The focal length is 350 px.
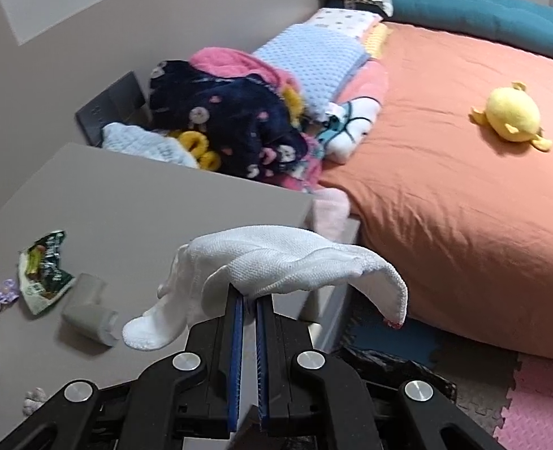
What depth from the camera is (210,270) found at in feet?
0.42

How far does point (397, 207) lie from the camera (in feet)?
2.49

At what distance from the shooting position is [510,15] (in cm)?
120.1

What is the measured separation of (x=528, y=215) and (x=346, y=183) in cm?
46.5

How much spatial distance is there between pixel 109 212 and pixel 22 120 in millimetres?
283

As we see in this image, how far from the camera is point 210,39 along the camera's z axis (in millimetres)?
870

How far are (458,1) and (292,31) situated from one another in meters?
1.04

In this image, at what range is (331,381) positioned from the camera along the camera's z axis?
74mm

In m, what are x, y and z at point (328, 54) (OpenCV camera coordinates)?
(0.159, -0.488, 0.915)

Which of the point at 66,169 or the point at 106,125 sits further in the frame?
the point at 106,125

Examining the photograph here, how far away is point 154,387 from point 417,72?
1.32 meters

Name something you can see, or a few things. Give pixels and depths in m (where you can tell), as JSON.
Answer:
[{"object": "white sock", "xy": [277, 268], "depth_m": 0.117}, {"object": "yellow plush", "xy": [512, 114], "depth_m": 0.773}, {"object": "orange bed", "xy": [502, 211], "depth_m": 0.695}, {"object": "grey case", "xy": [85, 315], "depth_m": 0.289}, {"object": "dark bag", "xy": [391, 382]}]

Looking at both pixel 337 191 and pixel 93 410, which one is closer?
pixel 93 410

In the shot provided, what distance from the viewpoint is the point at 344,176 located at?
80.5 centimetres

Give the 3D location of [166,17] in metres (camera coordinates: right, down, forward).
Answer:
(-0.259, -0.502, 0.703)

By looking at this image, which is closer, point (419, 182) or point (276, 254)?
point (276, 254)

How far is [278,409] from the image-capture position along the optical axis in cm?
7.0

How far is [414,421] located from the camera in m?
0.06
